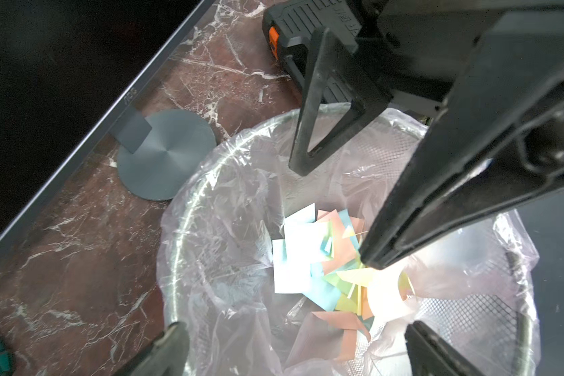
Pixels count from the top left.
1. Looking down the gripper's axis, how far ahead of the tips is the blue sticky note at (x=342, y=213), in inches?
It's 8.4 inches.
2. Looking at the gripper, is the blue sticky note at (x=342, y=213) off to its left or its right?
Hmm, right.
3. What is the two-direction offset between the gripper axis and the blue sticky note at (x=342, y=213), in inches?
Move the gripper 2.6 inches right and 2.7 inches down.
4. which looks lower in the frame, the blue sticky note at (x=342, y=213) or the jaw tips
The jaw tips are lower in the frame.
